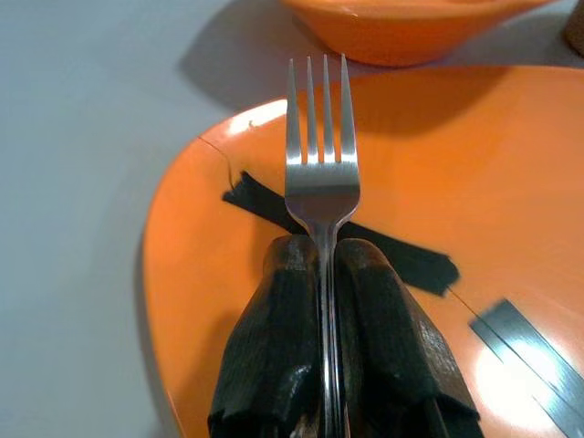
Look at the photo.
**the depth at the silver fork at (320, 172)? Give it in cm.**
Roughly 12.5 centimeters

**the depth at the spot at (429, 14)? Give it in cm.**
Roughly 13.3 centimeters

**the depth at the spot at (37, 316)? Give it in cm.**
Roughly 13.4 centimeters

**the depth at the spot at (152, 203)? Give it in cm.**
Roughly 13.8 centimeters

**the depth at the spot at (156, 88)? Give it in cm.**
Roughly 20.6 centimeters

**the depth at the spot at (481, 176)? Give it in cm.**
Roughly 15.3 centimeters

